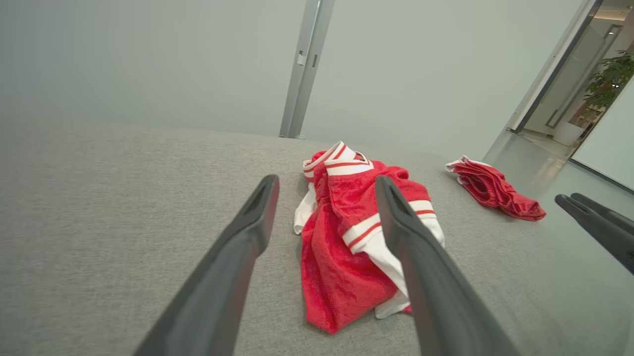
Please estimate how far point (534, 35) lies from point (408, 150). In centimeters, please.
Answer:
63.0 cm.
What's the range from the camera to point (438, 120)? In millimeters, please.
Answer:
975 mm.
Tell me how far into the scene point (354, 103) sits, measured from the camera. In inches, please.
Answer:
32.6 in.
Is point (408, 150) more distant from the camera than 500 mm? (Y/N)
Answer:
Y.
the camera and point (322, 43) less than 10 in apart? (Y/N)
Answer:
N.
